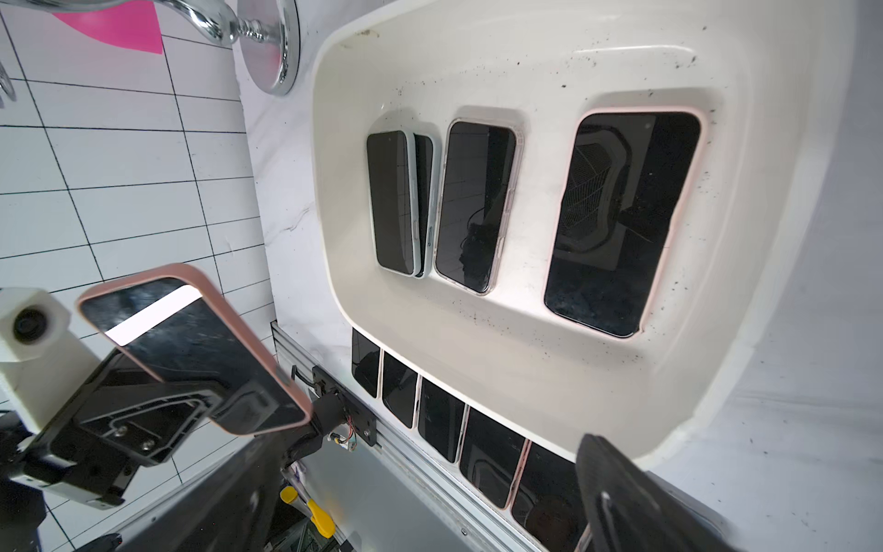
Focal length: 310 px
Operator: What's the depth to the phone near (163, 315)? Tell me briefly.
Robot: It's about 15.6 centimetres away.
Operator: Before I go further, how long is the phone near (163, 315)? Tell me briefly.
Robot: Around 12.0 centimetres, longest side.
